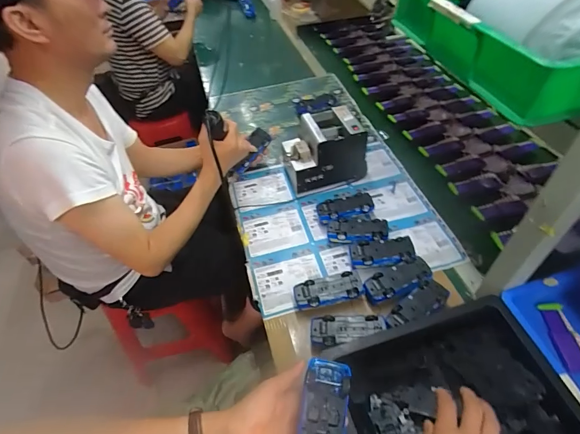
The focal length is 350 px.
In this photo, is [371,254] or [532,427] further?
[371,254]

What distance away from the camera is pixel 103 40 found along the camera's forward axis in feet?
2.144

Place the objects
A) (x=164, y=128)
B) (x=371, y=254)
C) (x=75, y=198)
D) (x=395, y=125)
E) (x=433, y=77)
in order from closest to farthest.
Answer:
(x=75, y=198) < (x=371, y=254) < (x=395, y=125) < (x=433, y=77) < (x=164, y=128)

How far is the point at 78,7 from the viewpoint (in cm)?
59.9

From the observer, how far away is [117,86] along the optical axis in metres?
1.462

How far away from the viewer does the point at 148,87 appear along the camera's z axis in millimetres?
1481

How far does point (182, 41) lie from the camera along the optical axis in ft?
4.753

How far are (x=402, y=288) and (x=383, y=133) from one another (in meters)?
0.533

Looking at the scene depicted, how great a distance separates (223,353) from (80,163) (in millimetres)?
825

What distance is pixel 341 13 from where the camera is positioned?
1.608 m

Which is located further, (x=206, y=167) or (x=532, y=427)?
(x=206, y=167)

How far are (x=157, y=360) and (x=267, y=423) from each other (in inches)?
37.60

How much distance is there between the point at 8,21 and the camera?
0.558 meters

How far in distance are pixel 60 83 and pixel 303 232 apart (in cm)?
55.4

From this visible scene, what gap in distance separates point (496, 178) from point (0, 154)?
1.030 meters

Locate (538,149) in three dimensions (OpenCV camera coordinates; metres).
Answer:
(0.676, -0.184, 0.949)

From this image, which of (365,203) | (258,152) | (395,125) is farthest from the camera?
(395,125)

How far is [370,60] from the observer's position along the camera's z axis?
135.0 cm

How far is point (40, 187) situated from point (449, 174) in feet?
2.870

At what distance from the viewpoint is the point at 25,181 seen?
60.8 centimetres

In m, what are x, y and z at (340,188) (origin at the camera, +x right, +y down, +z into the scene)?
(0.131, -0.074, 0.905)

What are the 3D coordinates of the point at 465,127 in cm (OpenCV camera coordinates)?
(52.2, -26.5, 103.8)

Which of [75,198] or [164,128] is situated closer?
[75,198]
